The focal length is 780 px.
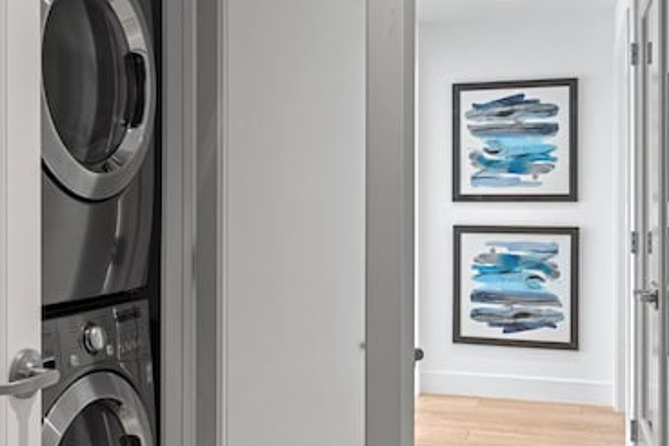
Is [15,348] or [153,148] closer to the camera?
[15,348]

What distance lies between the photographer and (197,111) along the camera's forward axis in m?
1.97

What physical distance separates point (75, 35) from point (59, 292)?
0.57m

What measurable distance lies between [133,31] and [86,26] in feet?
0.49

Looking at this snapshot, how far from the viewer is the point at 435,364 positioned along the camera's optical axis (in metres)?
5.75

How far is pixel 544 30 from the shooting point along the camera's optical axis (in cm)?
554

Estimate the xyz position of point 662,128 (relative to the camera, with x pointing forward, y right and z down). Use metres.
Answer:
(3.01, 1.20, -0.35)

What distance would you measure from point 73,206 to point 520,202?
14.3 ft

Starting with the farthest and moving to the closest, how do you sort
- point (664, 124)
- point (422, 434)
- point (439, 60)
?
point (439, 60)
point (422, 434)
point (664, 124)

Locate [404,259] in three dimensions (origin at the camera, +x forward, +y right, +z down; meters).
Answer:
(1.54, 0.13, 0.07)

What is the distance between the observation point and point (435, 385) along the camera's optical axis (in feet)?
18.8

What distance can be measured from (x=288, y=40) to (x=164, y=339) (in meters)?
0.81

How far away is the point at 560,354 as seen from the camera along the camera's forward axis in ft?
18.1

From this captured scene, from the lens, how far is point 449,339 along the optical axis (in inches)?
225

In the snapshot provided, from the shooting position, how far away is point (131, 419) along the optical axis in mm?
1872

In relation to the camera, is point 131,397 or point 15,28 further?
point 131,397

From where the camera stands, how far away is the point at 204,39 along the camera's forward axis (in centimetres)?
193

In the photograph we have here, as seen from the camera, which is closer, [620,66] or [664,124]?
[664,124]

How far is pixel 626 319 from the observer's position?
15.5 feet

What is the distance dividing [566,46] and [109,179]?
14.5 feet

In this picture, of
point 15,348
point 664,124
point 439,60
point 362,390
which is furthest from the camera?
point 439,60

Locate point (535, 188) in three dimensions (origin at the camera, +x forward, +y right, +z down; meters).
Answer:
(5.56, 1.38, -0.24)

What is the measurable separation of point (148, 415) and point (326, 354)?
508 millimetres
